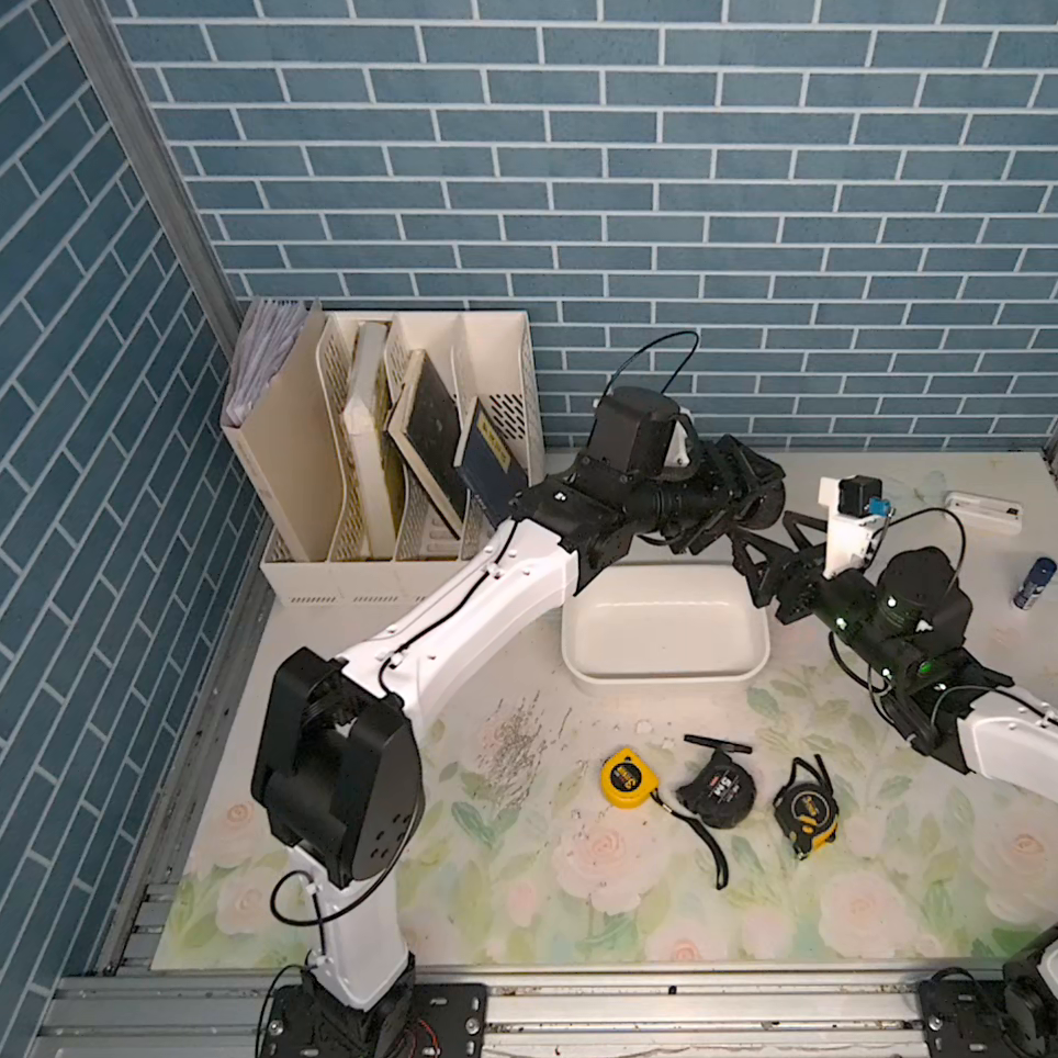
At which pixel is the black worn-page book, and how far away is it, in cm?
(423, 429), 100.4 cm
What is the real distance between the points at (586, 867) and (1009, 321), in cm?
88.0
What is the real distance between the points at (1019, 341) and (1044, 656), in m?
0.434
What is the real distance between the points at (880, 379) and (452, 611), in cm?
83.8
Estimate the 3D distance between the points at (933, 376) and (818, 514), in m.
0.261
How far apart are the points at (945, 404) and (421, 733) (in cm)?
96.4
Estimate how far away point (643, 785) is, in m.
0.881
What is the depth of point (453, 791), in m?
0.902
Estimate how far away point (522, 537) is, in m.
0.593
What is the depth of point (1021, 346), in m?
1.134
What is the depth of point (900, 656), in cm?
68.0
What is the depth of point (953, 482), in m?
1.226
